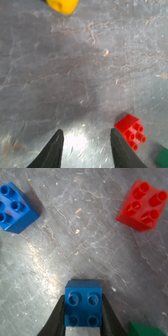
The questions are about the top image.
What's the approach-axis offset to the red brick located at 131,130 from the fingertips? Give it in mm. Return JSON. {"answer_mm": 21}
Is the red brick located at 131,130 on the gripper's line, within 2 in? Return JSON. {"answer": false}
